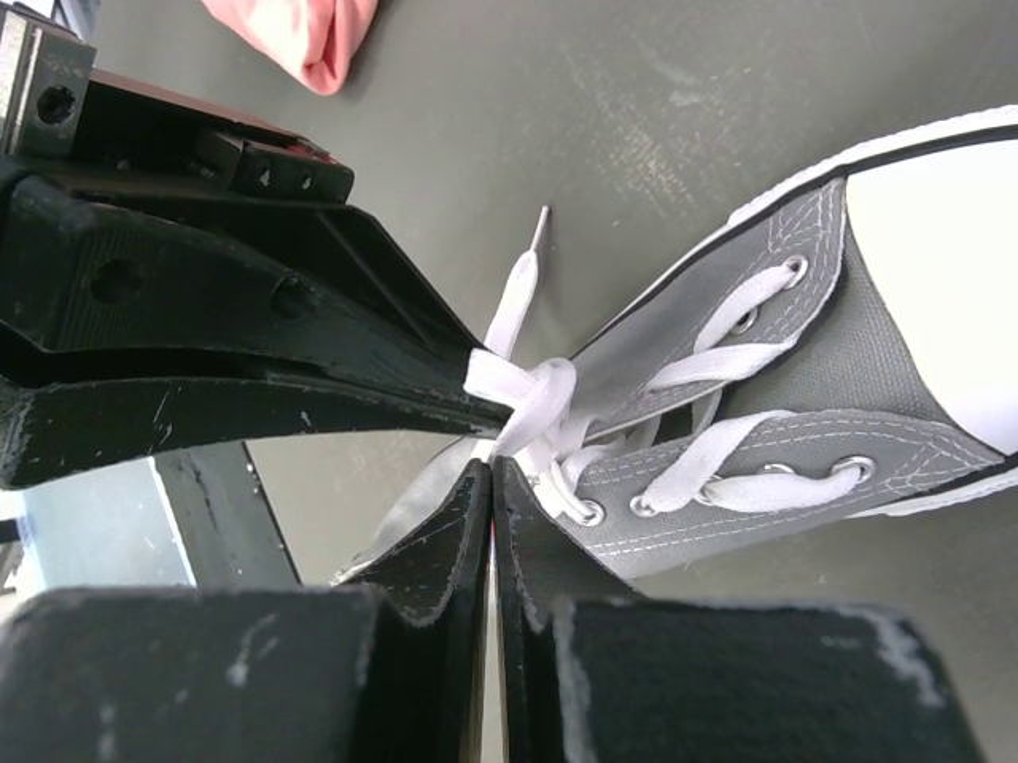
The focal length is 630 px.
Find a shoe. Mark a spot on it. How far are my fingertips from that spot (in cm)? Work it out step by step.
Where the fingertips would meet: at (493, 471), depth ≈ 14.9 cm
Shoe: at (815, 372), depth ≈ 14.3 cm
Ahead = object depth − fingertip depth = 14.3 − 14.9 = -0.6 cm
Right of the fingertips ≈ 7.5 cm
Down from the fingertips ≈ -2.3 cm
Straight-line distance = √(ahead² + right² + down²) = √((-0.6)² + 7.5² + (-2.3)²) = 7.9 cm
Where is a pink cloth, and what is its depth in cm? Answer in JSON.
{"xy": [312, 38], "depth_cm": 28.6}
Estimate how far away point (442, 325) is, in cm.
17.7
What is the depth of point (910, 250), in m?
0.133
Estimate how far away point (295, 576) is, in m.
0.375
